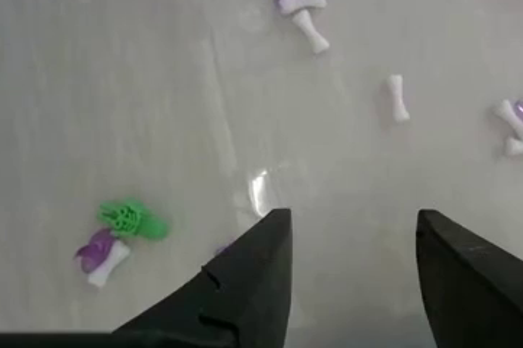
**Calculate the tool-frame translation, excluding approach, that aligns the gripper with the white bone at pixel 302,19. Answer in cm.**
The alignment correction needed for the white bone at pixel 302,19 in gripper coordinates is 2.1 cm to the left and 3.5 cm up.

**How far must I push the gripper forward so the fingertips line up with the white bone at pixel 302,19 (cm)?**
The remaining forward travel before the fingers are even with the white bone at pixel 302,19 is 16.6 cm.

